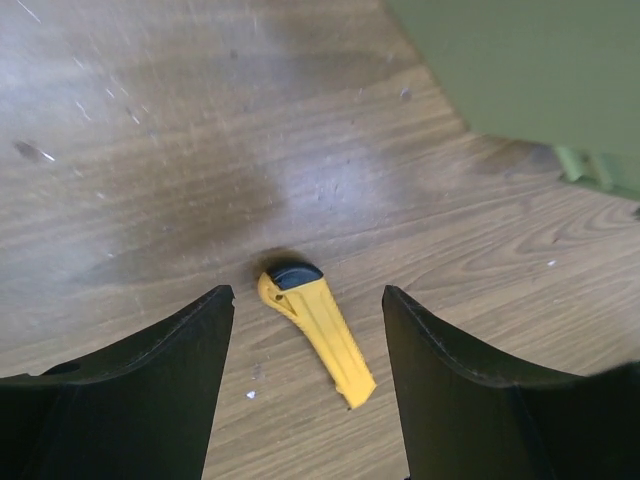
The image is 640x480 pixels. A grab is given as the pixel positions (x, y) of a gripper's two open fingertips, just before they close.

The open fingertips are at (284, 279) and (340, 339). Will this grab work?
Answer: No

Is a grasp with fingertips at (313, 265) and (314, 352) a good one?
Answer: No

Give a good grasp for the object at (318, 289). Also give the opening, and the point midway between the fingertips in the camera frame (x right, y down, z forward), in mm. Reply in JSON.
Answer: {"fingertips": [[296, 357], [360, 310]], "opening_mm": 47, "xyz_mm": [4, 53, 232]}

